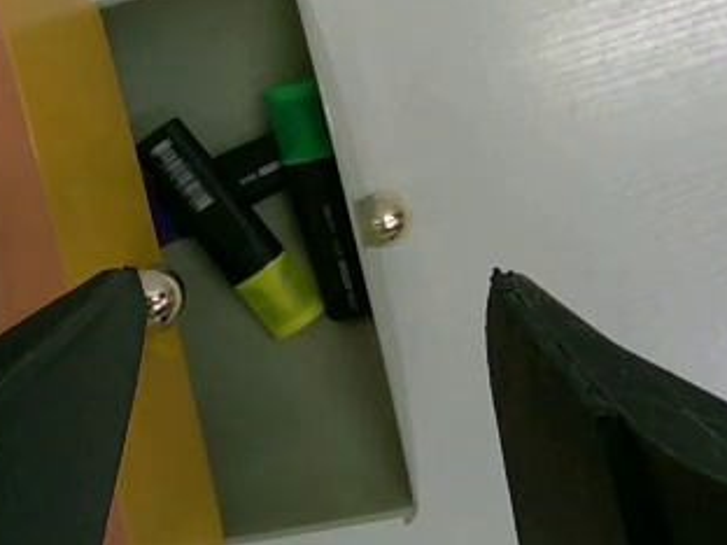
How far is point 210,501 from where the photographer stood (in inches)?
13.72

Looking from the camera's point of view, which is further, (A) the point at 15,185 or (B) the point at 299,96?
(B) the point at 299,96

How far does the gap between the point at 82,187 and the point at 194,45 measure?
10.5 centimetres

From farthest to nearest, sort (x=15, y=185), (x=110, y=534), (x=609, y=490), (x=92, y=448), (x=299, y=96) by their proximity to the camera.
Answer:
1. (x=299, y=96)
2. (x=110, y=534)
3. (x=15, y=185)
4. (x=92, y=448)
5. (x=609, y=490)

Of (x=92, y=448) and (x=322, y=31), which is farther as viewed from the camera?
(x=322, y=31)

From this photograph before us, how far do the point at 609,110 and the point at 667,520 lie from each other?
1.187ft

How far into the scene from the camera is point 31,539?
0.346 feet

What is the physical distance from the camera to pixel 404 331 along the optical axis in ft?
1.437

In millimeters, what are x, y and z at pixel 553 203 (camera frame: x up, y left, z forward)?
(32, -87, 420)

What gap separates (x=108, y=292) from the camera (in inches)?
5.38

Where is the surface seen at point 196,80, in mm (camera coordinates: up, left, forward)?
(80, 70, 374)

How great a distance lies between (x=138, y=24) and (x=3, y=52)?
101 mm

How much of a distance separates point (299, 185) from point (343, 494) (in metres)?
0.123

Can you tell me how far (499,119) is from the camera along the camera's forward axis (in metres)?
0.414

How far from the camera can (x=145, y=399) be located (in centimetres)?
30.0

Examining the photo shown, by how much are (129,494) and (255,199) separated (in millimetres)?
150

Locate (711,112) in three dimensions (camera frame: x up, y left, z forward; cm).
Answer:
(7.2, -15.6, 40.6)

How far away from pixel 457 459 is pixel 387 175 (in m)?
0.140

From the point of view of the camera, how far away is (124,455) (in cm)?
28.0

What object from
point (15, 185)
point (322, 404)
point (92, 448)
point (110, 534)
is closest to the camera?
point (92, 448)

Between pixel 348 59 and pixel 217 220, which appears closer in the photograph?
pixel 217 220

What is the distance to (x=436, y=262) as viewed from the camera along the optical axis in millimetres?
429

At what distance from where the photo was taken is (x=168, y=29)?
0.353 m
